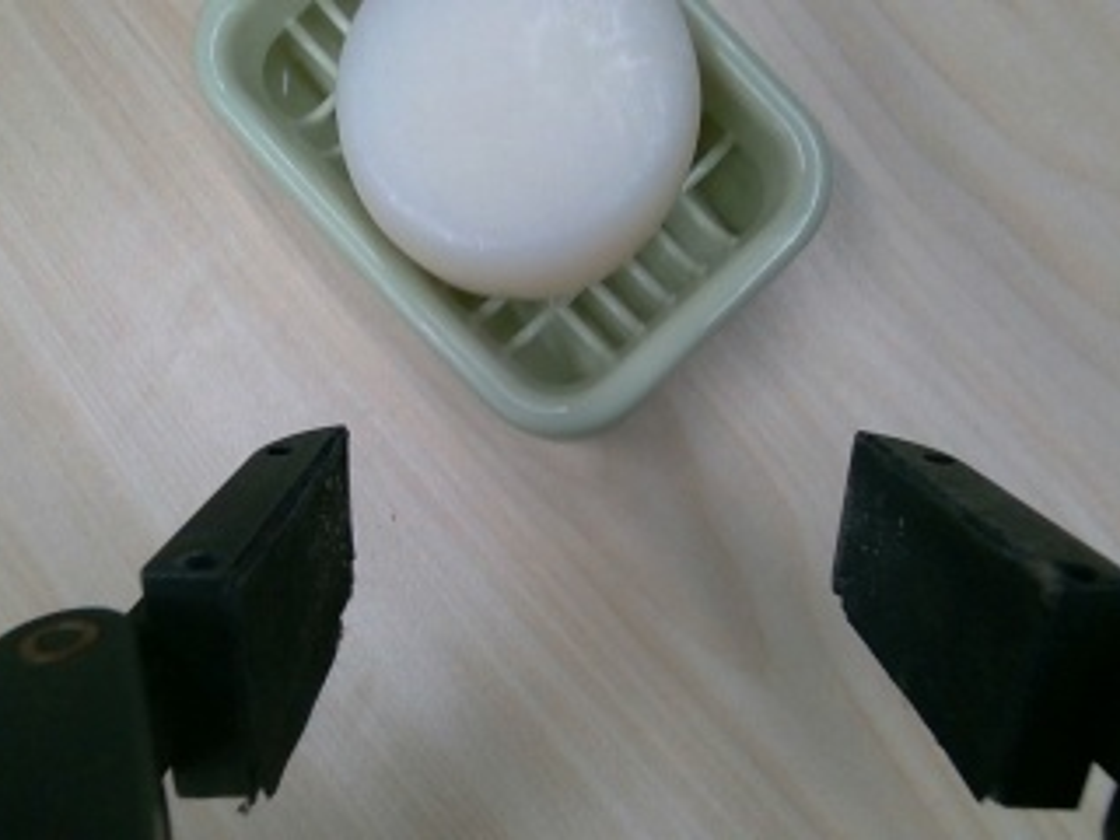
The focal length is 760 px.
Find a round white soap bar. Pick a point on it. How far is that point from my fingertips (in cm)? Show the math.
Where the fingertips would meet: pixel (580, 463), depth ≈ 11.2 cm
Round white soap bar: pixel (519, 103), depth ≈ 12.5 cm
Ahead = object depth - fingertip depth = 12.5 - 11.2 = 1.3 cm
Right of the fingertips ≈ -0.9 cm
Down from the fingertips ≈ -5.9 cm
Distance = √(ahead² + right² + down²) = √(1.3² + (-0.9)² + (-5.9)²) = 6.1 cm
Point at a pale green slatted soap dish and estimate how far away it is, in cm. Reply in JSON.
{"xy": [568, 358], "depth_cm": 16.6}
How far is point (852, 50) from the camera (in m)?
0.175
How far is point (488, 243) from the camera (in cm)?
12.9
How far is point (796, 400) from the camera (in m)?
0.177
